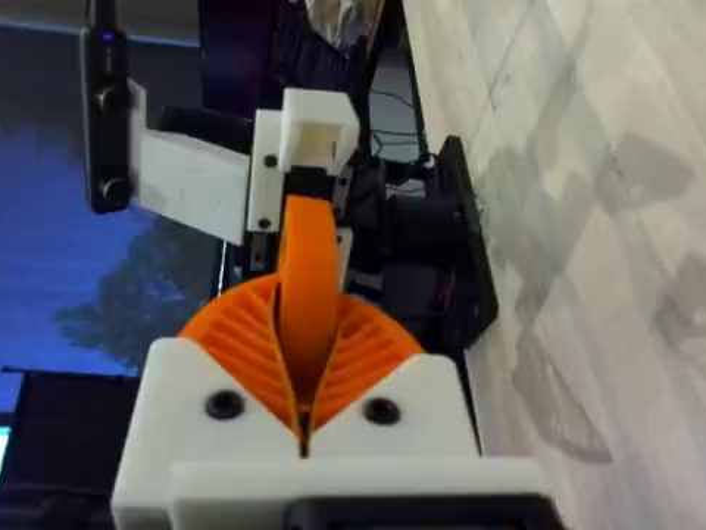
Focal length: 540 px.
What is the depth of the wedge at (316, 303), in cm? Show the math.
True size ≈ 2.0 cm
Opposite edges: (277, 303), (339, 303)
Apparent size = 339 - 277 = 62 px
Distance from the camera = focal length * true size / apparent size = 540 * 2.0 / 62 = 17.4 cm
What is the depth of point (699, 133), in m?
0.24
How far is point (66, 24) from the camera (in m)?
3.27
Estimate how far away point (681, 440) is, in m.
0.23
